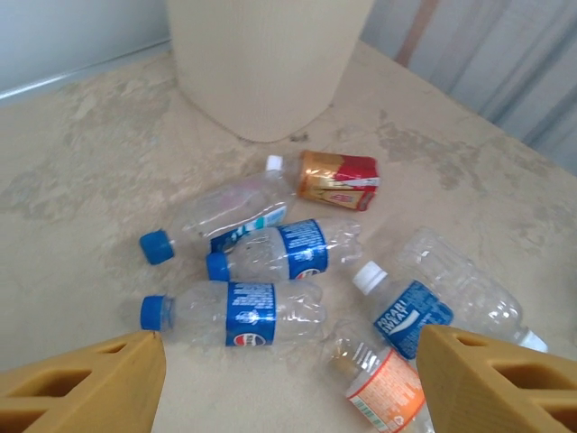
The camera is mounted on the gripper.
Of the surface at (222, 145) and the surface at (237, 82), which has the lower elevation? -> The surface at (222, 145)
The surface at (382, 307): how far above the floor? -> About 1.7 inches
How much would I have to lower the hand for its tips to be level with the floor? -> About 9.6 inches
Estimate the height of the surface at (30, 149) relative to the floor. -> About 0.0 inches
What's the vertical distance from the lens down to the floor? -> About 13.3 inches
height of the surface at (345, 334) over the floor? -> About 0.8 inches
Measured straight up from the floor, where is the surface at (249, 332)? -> About 1.7 inches
